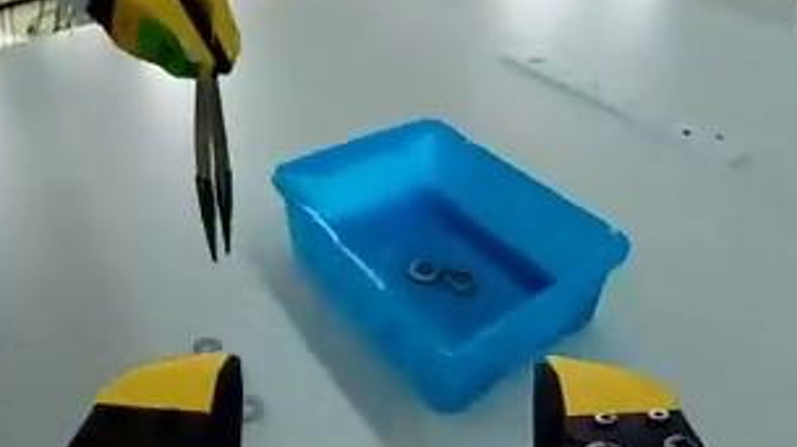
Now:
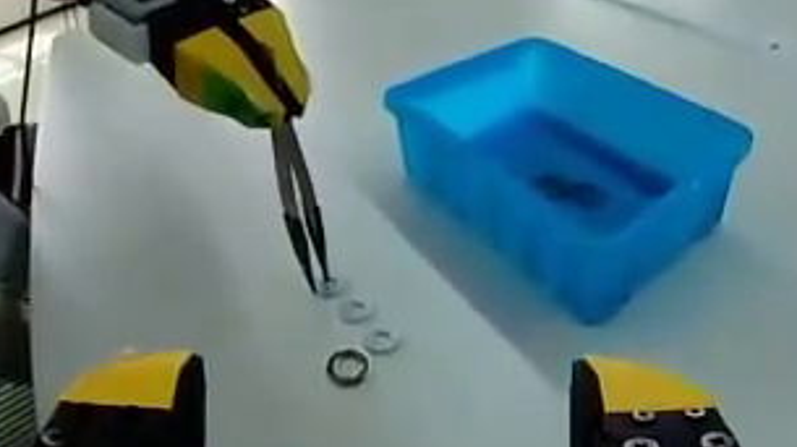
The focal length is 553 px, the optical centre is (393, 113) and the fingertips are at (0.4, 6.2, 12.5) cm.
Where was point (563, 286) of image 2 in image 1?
[420, 375]
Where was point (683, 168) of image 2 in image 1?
[559, 266]
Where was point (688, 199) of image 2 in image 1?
[558, 300]
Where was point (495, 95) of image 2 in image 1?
[388, 174]
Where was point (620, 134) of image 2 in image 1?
[504, 224]
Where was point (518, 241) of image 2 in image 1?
[383, 329]
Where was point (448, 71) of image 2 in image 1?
[340, 150]
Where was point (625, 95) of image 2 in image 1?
[512, 187]
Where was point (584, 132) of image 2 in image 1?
[471, 217]
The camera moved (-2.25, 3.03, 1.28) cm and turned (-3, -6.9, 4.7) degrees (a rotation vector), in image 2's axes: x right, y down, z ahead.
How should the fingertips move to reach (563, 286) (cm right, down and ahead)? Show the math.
In image 1: (420, 375)
Lens distortion: too large to triangulate
Depth by eye ≈ 21.8 cm
Right of the camera ≈ 7.2 cm
Down from the camera ≈ 7.3 cm
Offset = (right, down, depth) − fingertips = (7.2, 7.3, 21.8) − (0.4, 6.2, 12.5) = (6.8, 1.1, 9.3) cm
Between the fingers? no
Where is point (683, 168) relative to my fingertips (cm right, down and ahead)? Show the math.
In image 1: (559, 266)
Lens distortion: large, but it has little effect on this depth
Corrected for the turn = (559, 266) rotated by (3, 6.9, -4.7) degrees = (643, 224)
Parallax in y = 224 − 168 = 56 px
Pixels from centre = 224 − 113 = 111 px
Depth = (focal length × move down − pixels from centre × move ahead) ÷ parallax = (553 × 3.03 − 111 × 1.28) ÷ 56 = (1675.59 − 142.08) ÷ 56 = 1533.51 ÷ 56 = 27.4 cm
Right of the camera ≈ 15.9 cm
Down from the camera ≈ 3.0 cm
Offset = (right, down, depth) − fingertips = (15.9, 3.0, 27.4) − (0.4, 6.2, 12.5) = (15.5, -3.2, 14.9) cm
Between the fingers? no
